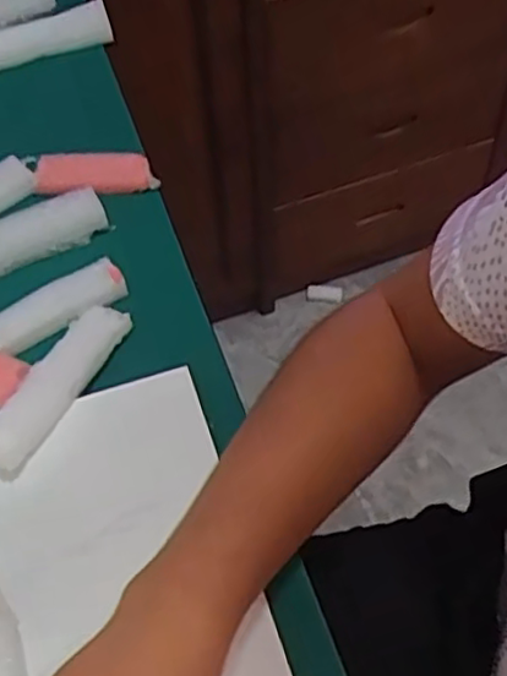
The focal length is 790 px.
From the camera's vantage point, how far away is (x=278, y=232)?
3.989 ft

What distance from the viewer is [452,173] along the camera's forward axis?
127.0 cm

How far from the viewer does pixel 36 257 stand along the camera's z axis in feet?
1.675

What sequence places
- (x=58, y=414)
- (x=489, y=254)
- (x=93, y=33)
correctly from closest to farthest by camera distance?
1. (x=489, y=254)
2. (x=58, y=414)
3. (x=93, y=33)

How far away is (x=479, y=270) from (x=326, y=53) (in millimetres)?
735

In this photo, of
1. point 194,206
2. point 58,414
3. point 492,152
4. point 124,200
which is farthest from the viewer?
point 492,152

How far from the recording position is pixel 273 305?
1383 millimetres

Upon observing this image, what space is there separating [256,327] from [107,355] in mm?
884

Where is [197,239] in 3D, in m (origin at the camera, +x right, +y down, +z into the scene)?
(-0.078, -0.137, 1.105)

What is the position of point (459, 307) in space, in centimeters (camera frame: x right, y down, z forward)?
(9.4, -1.3, 36.3)

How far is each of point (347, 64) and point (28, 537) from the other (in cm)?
82.2

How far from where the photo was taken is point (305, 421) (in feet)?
1.211

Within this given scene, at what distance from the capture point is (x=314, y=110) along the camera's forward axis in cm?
106.9

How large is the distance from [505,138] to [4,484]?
3.470 ft

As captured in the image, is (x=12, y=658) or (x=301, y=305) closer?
(x=12, y=658)

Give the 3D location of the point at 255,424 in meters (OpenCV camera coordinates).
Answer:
(0.001, 0.042, 0.381)

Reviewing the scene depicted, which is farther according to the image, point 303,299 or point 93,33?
point 303,299

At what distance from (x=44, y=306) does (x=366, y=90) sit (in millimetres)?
745

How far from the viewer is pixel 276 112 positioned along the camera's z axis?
40.65 inches

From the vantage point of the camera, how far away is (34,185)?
54.5cm

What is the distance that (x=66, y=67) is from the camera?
655 mm

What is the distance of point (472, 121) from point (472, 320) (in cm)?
93.7

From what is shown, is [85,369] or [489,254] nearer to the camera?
[489,254]
